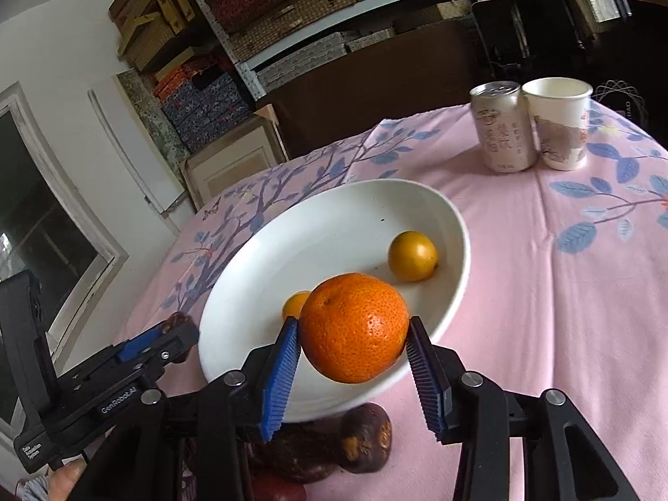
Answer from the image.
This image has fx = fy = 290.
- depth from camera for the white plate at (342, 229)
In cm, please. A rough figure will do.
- About 31 cm.
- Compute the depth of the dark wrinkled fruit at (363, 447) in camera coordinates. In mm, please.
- 124 mm.
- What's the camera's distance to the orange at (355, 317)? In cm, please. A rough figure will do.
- That's 10 cm.
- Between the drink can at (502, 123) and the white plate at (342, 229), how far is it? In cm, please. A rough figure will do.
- About 20 cm apart.
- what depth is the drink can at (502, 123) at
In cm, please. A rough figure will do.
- Close to 24 cm.
